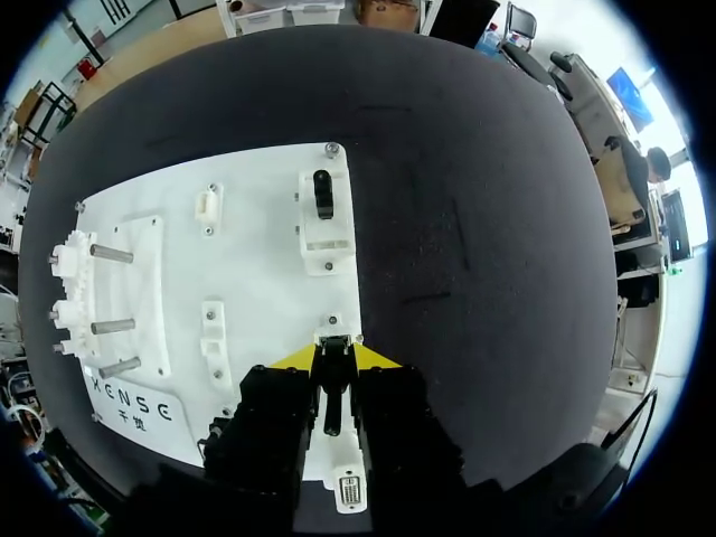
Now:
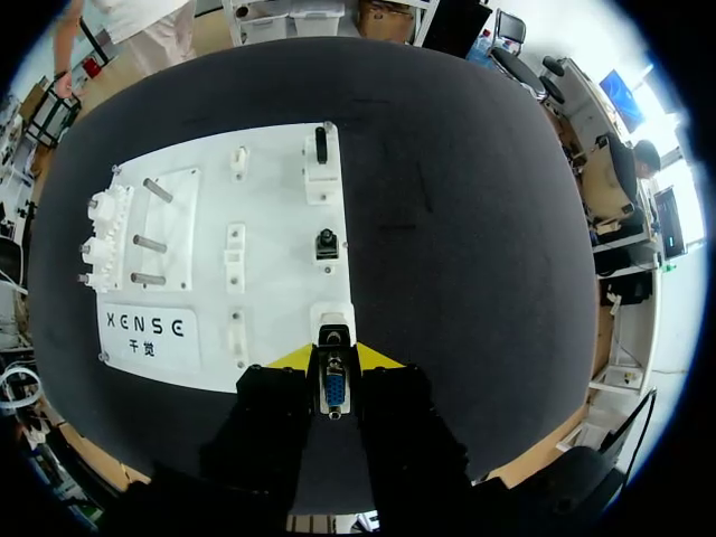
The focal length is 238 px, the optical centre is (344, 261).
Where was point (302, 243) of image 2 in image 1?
[302, 330]
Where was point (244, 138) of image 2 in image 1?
[219, 170]
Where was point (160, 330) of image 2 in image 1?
[146, 409]
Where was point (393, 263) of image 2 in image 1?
[419, 344]
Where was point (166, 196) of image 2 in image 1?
[124, 256]
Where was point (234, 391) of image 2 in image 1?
hidden
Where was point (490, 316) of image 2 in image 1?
[518, 381]
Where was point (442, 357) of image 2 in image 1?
[464, 432]
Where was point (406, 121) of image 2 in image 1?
[435, 139]
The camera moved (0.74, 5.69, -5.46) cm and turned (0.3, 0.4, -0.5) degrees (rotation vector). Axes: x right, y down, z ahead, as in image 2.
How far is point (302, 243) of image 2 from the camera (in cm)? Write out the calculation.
Match in image 1: (302, 330)
Lens distortion: small
Corrected for the turn = (302, 330) rotated by (-0.3, -0.4, 0.5) degrees = (300, 331)
Parallax in y = 331 - 243 = 88 px
Pixels from centre = 331 - 261 = 70 px
Depth = (focal length * move down - pixels from centre * move ahead) / parallax = (238 * 5.69 - 70 * (-5.46)) / 88 = (1354.22 - (-382.2)) / 88 = 1736.42 / 88 = 19.7 cm
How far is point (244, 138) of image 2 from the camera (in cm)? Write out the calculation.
Match in image 1: (219, 170)
Lens distortion: too large to triangulate
Estimated depth ~ 20.1 cm
